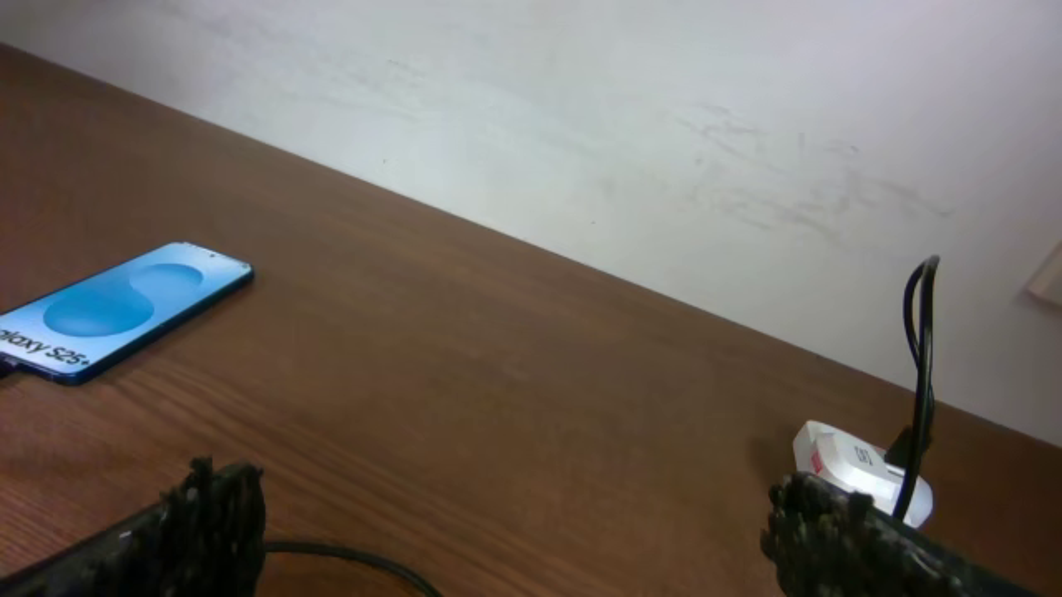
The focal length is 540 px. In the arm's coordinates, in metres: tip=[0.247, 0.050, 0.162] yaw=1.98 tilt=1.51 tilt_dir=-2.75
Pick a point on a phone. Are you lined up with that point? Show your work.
Phone: at (72, 332)
Going straight down, the gripper lands: below the image
Offset right in the image: about -0.240 m
Offset up in the image: about 0.203 m
Image right, in the arm's axes = (cos(yaw), sin(yaw)) = (cos(1.98), sin(1.98)) = (-0.398, 0.917)
Image up, in the arm's axes = (-sin(yaw), cos(yaw)) = (-0.917, -0.398)
Move = offset right * image right + offset up * image up = -0.240 * (-0.398, 0.917) + 0.203 * (-0.917, -0.398) = (-0.091, -0.301) m
Goal = tip + move = (0.247, 0.050) + (-0.091, -0.301) = (0.156, -0.251) m
Distance to move = sqrt((-0.091)^2 + (-0.301)^2) = 0.314 m
Lined up (within 0.02 m)? 0.314 >= 0.02, so no
